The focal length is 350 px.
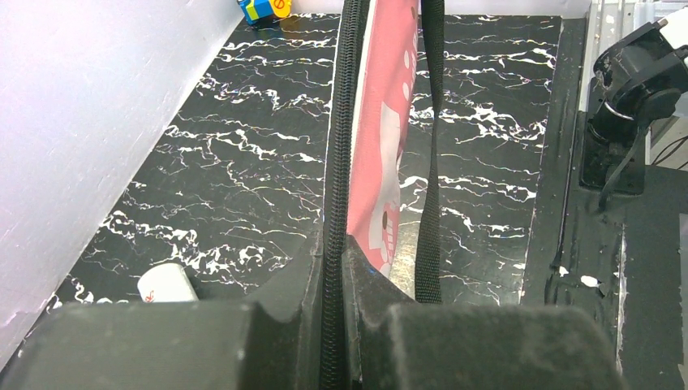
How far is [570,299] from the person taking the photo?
413 mm

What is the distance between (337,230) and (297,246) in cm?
41.5

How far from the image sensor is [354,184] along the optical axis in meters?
0.152

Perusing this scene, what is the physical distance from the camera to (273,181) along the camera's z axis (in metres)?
0.601

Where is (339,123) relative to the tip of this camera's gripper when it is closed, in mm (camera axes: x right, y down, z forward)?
(3, -47, -12)

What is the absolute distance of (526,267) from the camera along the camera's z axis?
0.441 metres

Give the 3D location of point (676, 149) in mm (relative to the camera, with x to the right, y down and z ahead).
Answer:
(450, -65, 462)

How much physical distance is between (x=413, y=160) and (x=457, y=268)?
183mm

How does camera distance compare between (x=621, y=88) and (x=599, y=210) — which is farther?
(x=599, y=210)

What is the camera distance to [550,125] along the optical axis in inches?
20.76

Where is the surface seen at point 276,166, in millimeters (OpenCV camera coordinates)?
(-107, -57, 616)

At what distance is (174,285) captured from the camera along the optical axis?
488 millimetres

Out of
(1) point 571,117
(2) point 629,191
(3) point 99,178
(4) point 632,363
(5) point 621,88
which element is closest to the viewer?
(4) point 632,363

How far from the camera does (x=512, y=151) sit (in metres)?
0.520

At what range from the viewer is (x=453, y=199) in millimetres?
506

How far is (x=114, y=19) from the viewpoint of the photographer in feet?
2.023

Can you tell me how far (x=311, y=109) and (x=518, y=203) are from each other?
15.32 inches

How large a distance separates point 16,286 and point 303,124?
1.753 feet

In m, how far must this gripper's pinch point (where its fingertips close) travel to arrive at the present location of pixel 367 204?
0.032

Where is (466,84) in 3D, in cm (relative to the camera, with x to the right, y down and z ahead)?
(22.1, -19.6, 60.1)

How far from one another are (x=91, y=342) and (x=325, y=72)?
720mm

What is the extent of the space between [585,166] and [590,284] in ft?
0.537

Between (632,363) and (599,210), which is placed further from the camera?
(599,210)

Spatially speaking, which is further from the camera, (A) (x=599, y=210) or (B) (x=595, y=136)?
(B) (x=595, y=136)

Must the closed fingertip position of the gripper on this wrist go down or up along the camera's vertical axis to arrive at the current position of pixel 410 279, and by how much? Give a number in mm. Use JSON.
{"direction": "down", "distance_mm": 89}

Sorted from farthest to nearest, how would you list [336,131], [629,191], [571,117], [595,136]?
[571,117], [595,136], [629,191], [336,131]

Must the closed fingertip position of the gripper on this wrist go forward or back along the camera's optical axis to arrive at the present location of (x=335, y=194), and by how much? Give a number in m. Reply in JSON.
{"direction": "back", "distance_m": 0.020}
